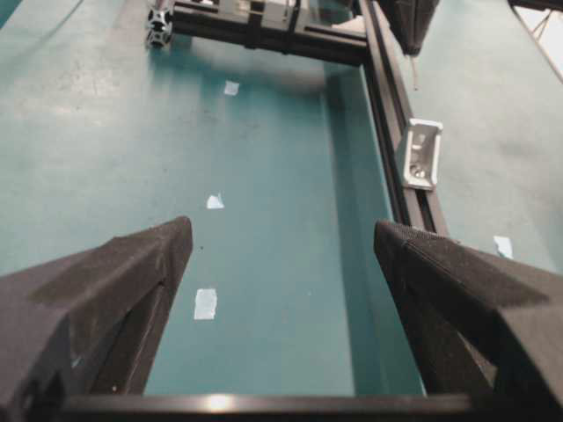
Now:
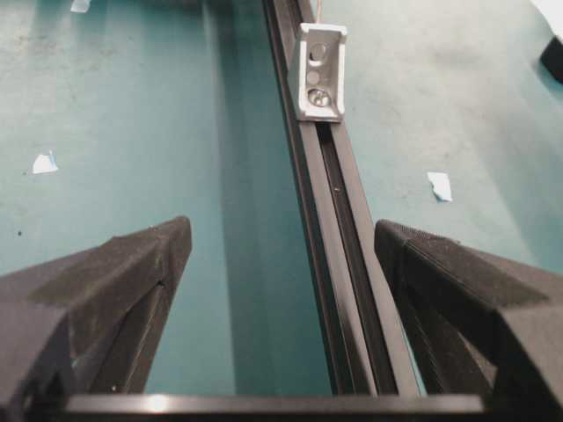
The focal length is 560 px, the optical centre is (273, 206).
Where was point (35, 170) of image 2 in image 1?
[209, 206]
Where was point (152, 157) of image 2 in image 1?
[288, 205]
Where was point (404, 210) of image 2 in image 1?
hidden
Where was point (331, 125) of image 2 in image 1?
[426, 192]
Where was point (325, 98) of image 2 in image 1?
[423, 172]
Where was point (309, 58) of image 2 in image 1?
[412, 143]
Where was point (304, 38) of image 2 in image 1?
[411, 129]
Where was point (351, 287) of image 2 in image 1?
hidden
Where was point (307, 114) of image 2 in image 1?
[409, 183]
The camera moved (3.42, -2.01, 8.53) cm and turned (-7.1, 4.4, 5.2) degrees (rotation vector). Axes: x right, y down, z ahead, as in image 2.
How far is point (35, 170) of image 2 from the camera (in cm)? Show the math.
Same point in image 1: (209, 206)
Lens distortion: small
Without the rotation = (209, 206) rotated by (7.1, -4.4, -5.2) degrees = (161, 144)
Parallax in x = 161 - 35 = 126 px
Pixels from centre = 161 - 273 = -112 px
Depth = (focal length * move right - pixels from centre * move ahead) / parallax = (560 * 3.42 - (-112) * 8.53) / 126 = (1915.2 - (-955.36)) / 126 = 2870.56 / 126 = 22.8 cm
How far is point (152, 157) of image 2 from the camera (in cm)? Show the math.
Same point in image 1: (288, 205)
Lens distortion: small
Without the rotation = (288, 205) rotated by (7.1, -4.4, -5.2) degrees = (242, 136)
Parallax in x = 242 - 152 = 90 px
Pixels from centre = 242 - 273 = -31 px
Depth = (focal length * move right - pixels from centre * move ahead) / parallax = (560 * 3.42 - (-31) * 8.53) / 90 = (1915.2 - (-264.43)) / 90 = 2179.63 / 90 = 24.2 cm
